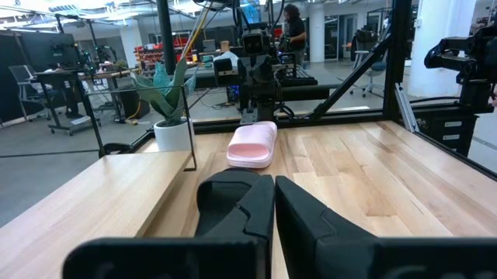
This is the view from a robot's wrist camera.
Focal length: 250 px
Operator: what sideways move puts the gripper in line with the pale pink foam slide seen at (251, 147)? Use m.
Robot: It's 0.011 m to the left.
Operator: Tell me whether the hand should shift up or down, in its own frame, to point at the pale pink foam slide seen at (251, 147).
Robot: In the gripper's own frame, the vertical direction toward the pale pink foam slide seen at (251, 147) is down.
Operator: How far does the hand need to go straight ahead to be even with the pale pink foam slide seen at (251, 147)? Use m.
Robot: The pale pink foam slide seen at (251, 147) is 0.414 m ahead.
